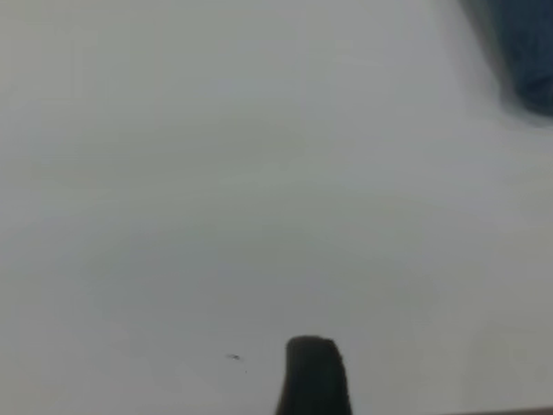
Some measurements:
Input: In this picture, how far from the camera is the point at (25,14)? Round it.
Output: Relative to the camera, the point at (25,14) sits at a depth of 0.54 m.
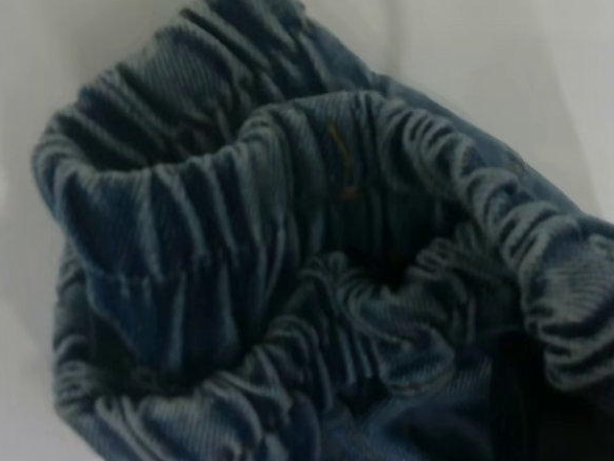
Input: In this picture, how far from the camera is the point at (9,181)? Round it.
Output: Relative to the camera, the point at (9,181) sits at a depth of 0.14 m.
